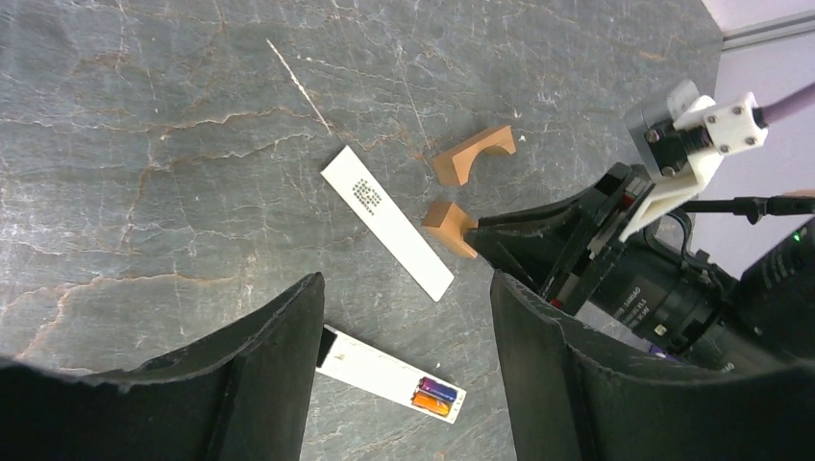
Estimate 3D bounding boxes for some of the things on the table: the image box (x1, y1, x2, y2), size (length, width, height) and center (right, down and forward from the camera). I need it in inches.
1. wooden arch block: [432, 125, 516, 185]; [3.0, 1.1, 1.0]; [2.2, -2.6, 14.0] in

